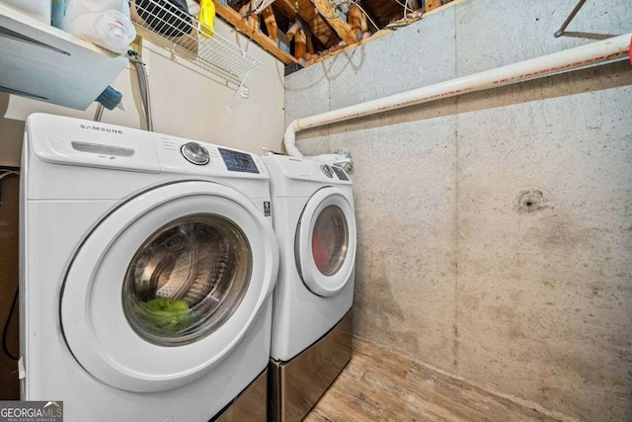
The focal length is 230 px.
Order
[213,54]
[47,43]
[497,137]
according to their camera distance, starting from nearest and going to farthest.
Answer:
[47,43] < [497,137] < [213,54]

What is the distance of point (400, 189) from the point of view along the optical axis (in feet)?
4.25

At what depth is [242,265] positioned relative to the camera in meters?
0.74

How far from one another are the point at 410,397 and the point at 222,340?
94cm

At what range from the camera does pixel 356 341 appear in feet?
4.72

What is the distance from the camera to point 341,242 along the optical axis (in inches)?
47.9

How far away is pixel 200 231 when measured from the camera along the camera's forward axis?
71 cm

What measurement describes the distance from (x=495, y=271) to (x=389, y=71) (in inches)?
46.8

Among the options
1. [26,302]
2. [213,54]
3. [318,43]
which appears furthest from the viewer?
[318,43]

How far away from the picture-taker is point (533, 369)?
100 cm

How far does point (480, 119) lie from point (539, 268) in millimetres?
708

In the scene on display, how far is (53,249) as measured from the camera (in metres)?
0.42

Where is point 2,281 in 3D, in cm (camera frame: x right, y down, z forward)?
(-106, 24, 78)

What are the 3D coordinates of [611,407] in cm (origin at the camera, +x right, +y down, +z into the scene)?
(113, 75, 88)

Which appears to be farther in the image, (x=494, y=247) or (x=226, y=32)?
(x=226, y=32)

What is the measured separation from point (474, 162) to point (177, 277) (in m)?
1.32

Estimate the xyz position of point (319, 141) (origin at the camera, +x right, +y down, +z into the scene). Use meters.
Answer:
(0.02, -0.48, 1.61)

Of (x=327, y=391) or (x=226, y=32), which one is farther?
(x=226, y=32)

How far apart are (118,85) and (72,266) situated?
39.8 inches

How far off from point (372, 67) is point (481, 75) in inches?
24.2

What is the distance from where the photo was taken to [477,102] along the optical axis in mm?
1094

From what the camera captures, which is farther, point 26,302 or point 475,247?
point 475,247

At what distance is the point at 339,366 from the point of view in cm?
116
